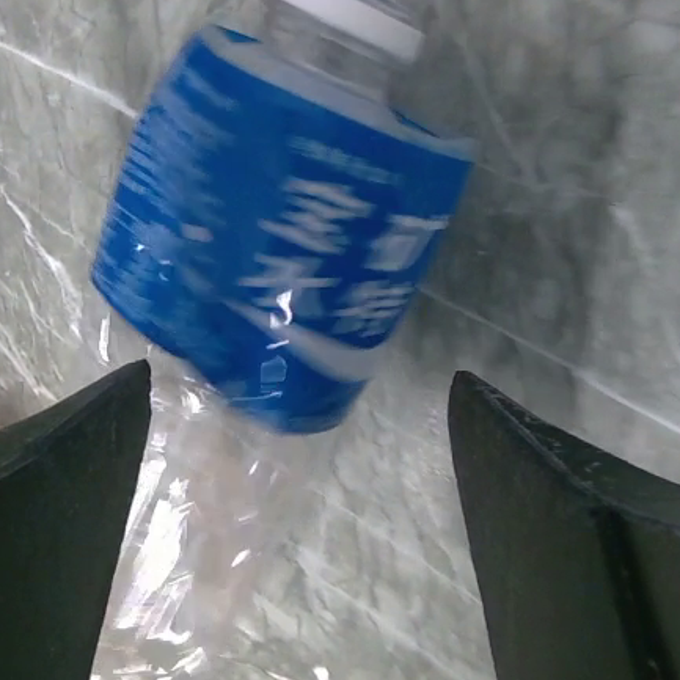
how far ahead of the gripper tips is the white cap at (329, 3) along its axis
30 mm
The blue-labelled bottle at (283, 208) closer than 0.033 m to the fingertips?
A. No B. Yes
A
